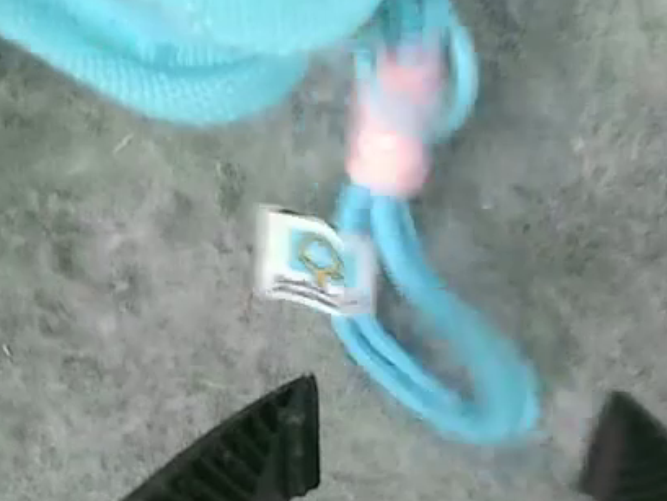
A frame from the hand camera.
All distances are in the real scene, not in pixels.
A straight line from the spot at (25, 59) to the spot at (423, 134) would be 4.0 inches long.
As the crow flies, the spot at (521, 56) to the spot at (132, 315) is 4.8 inches.
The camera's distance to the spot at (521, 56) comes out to 7.4 inches.
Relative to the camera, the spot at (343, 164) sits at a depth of 7.6 inches.
